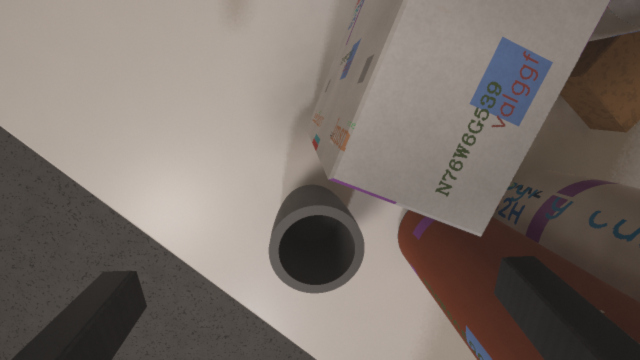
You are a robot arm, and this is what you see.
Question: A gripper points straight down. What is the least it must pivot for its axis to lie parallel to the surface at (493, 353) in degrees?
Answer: 0°

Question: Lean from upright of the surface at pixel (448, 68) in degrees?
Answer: 90°

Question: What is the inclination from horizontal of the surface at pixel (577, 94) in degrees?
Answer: 90°

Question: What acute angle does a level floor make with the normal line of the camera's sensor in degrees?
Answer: 75°

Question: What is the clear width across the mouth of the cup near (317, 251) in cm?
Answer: 4 cm

